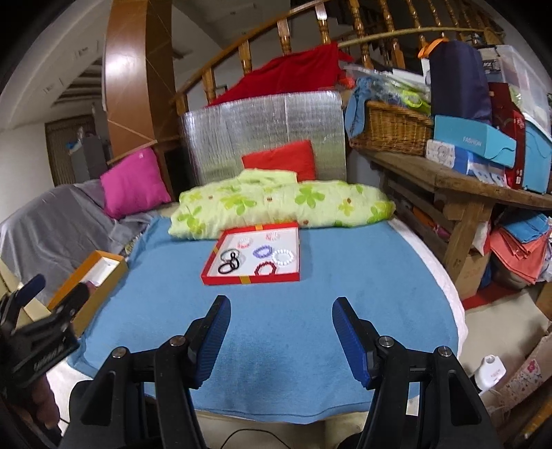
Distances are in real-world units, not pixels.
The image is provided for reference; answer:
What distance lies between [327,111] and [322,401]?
1262 millimetres

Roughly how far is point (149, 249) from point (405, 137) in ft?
3.819

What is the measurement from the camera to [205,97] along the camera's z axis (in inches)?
42.75

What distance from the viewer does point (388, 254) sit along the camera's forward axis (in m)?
0.566

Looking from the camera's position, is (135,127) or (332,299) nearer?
(332,299)

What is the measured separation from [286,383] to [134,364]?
0.332 m

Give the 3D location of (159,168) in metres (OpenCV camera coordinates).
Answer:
(-0.685, -0.431, 1.020)

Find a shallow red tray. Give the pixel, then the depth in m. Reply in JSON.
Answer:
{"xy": [254, 276], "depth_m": 0.523}

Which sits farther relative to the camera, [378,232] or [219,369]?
[378,232]

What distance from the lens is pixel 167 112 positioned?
3.410 ft

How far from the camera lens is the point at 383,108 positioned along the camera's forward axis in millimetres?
641

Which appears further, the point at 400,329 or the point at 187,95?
the point at 187,95

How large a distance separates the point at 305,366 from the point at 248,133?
3.962ft

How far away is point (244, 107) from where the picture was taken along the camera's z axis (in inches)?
40.74

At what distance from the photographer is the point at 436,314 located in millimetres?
366

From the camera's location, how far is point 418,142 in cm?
66.4

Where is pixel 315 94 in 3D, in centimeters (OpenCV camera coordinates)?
(20.2, -82.9, 95.9)

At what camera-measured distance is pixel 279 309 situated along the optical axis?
45.3 centimetres
